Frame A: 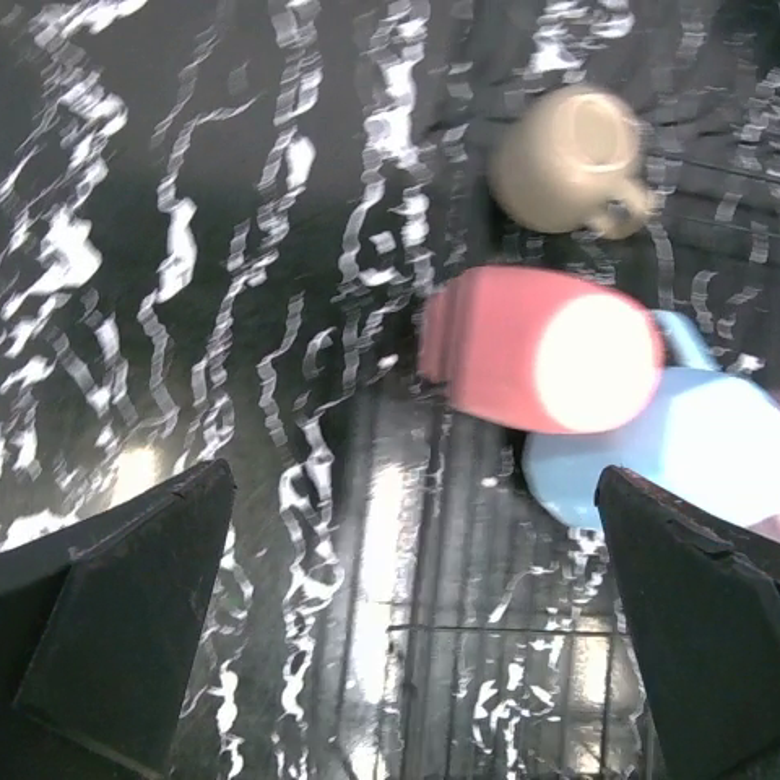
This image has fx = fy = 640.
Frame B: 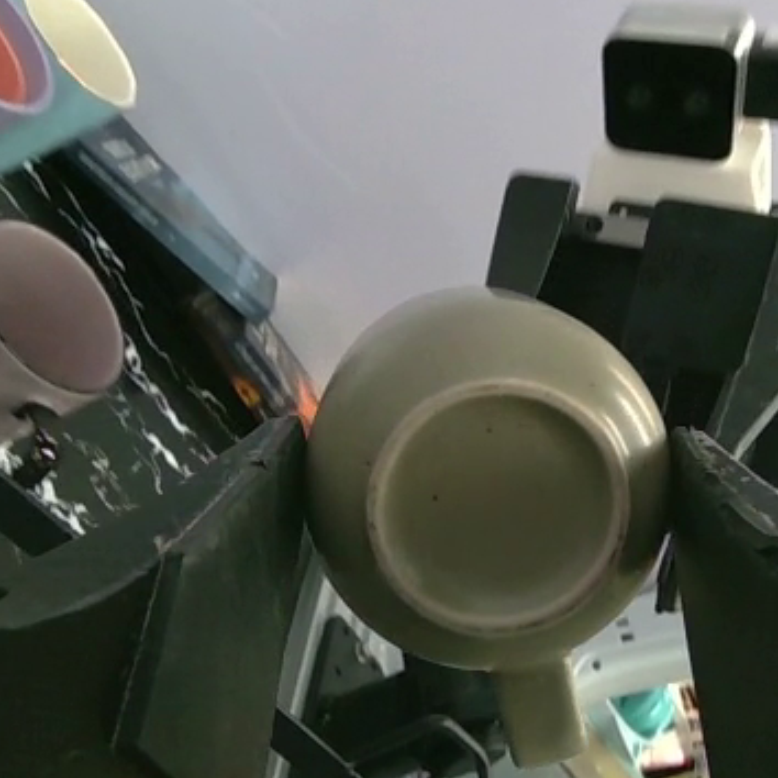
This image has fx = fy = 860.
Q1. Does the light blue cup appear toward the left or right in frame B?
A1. Left.

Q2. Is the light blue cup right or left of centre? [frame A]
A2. Right.

